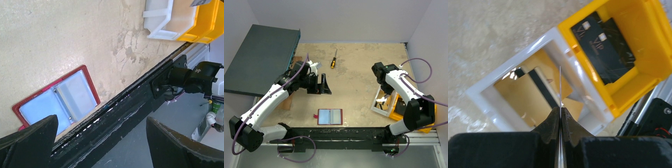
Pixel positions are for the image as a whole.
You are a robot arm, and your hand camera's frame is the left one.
What direction, left or right, puts the gripper in line with the holder located at (78, 95)? Answer in a sentence.
=> The lateral correction needed for the holder located at (78, 95) is to the left.
What's the approach-axis offset to the holder located at (78, 95) from the fingertips in inches? Answer in a sentence.
=> Along the tool axis, the holder located at (78, 95) sits beyond the tool tip by 5.7 in.
